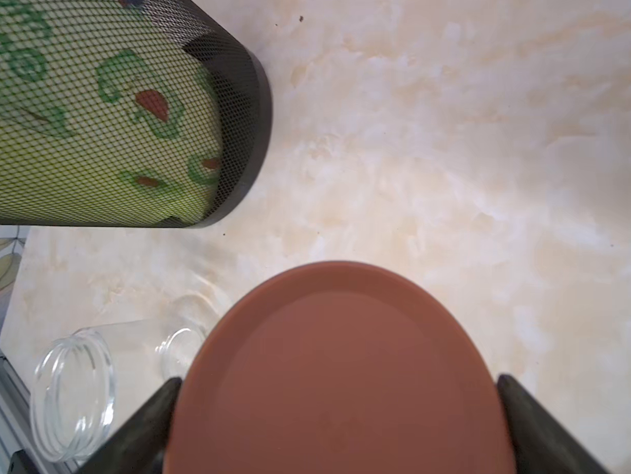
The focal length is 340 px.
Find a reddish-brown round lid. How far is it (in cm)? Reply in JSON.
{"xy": [340, 421], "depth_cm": 8.0}
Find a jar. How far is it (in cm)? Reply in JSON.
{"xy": [100, 371], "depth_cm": 23.9}
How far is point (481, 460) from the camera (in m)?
0.077
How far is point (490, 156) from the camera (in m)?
0.218
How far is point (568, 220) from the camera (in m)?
0.193
